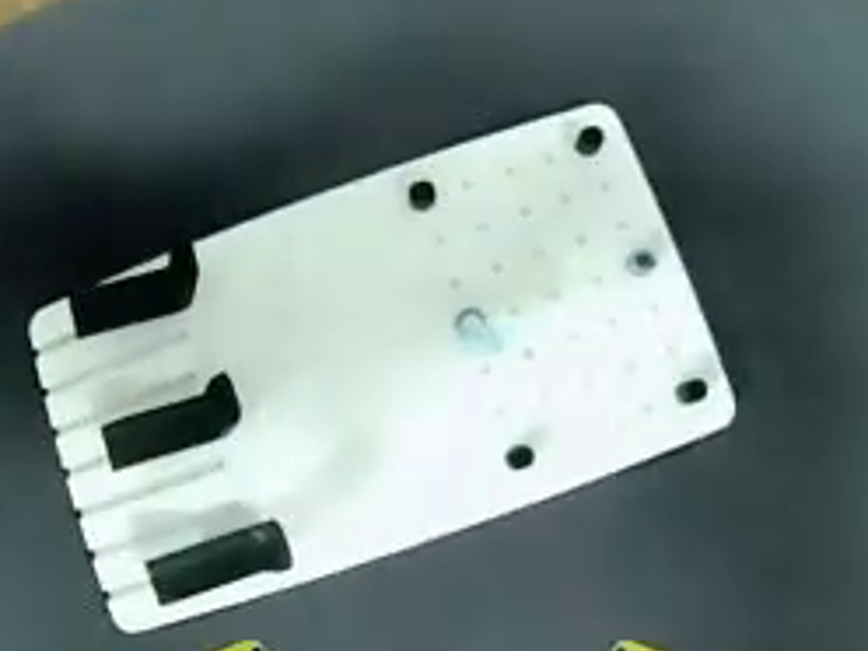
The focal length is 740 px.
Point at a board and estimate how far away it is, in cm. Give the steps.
Location: (383, 365)
Edge pixels: (309, 196), (435, 541)
Size in pixels = sqrt((435 - 309)^2 + (541 - 196)^2) = 367 px
True size: about 16.2 cm
Distance from the camera = focal length * true size / size in pixels = 740 * 16.2 / 367 = 32.7 cm
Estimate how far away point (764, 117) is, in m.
0.335
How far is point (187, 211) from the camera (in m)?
0.329
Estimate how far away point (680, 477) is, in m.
0.319
